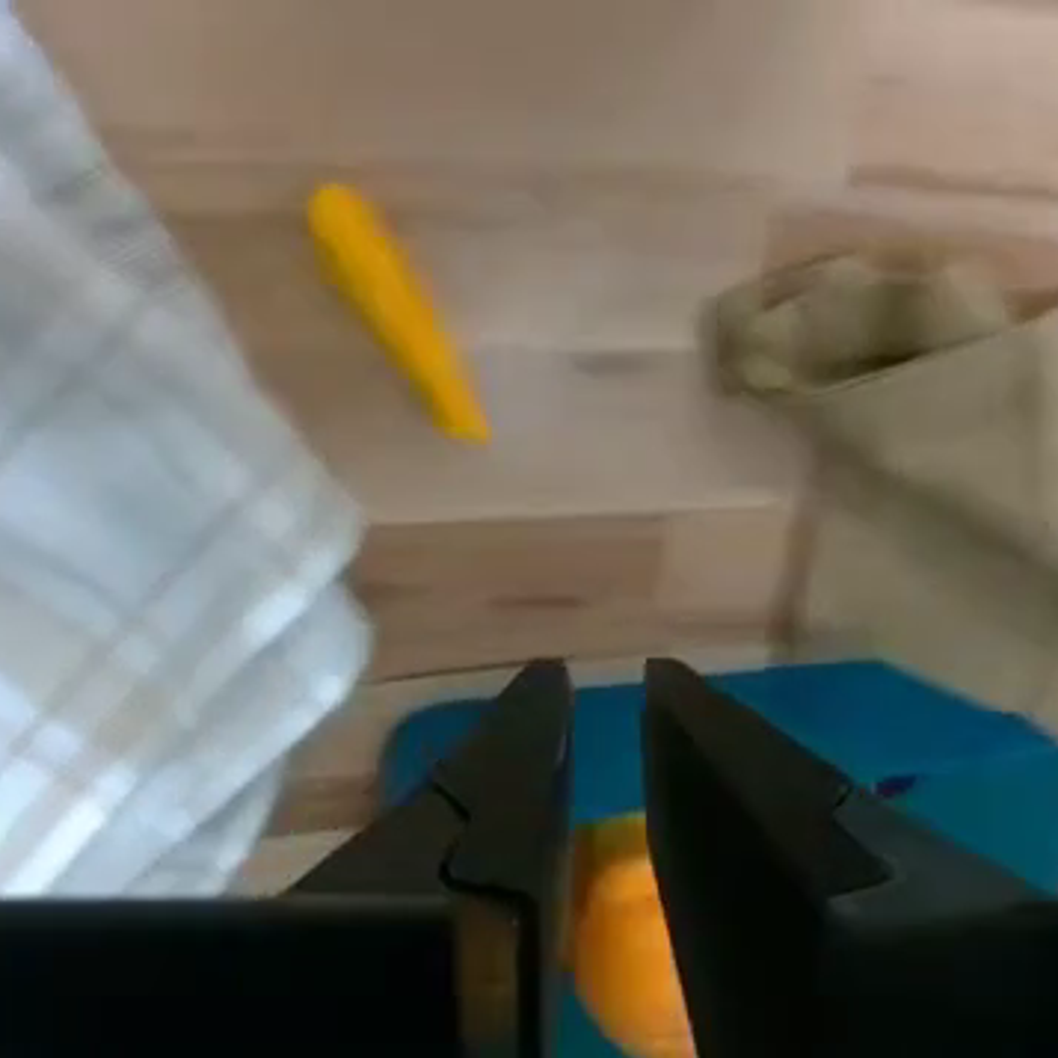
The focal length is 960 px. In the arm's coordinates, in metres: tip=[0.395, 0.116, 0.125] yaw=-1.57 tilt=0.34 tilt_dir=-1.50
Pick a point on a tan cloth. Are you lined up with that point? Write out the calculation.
Tan cloth: pixel (1050, 531)
Spot straight below the gripper: (386, 449)
Error right in the picture ≈ 0.195 m
Error up in the picture ≈ -0.037 m
Picture right, in the arm's axes = (cos(yaw), sin(yaw)) = (cos(-1.57), sin(-1.57)) = (0.001, -1.000)
Picture up, in the arm's axes = (-sin(yaw), cos(yaw)) = (1.000, 0.001)
Move = error right × picture right + error up × picture up = 0.195 × (0.001, -1.000) + (-0.037) × (1.000, 0.001) = (-0.037, -0.195) m
Target = tip + move = (0.395, 0.116) + (-0.037, -0.195) = (0.358, -0.079) m
Length of the move = √((-0.037)² + (-0.195)²) = 0.198 m
Lined up (within 0.02 m)? 0.198 ≥ 0.02, so no
